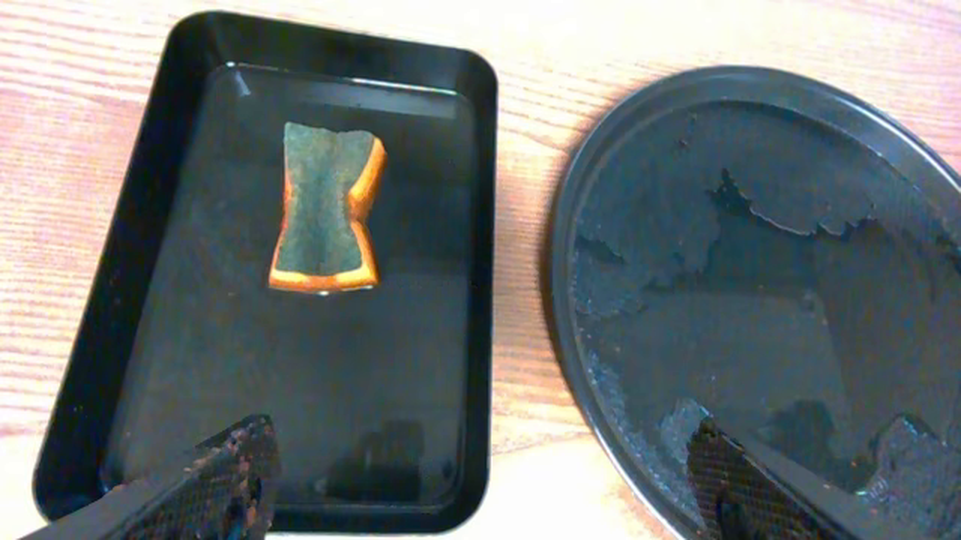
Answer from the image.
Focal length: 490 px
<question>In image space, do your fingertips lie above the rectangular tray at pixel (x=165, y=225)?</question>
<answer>No.</answer>
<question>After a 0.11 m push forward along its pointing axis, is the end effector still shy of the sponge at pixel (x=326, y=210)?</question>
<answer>Yes.</answer>
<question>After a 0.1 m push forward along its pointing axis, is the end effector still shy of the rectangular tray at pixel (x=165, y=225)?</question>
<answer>Yes.</answer>
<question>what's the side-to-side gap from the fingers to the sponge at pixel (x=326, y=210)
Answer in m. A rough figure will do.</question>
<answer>Left: 0.09 m.</answer>
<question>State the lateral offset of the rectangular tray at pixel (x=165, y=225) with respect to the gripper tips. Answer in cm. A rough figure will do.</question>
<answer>Left: 18 cm.</answer>
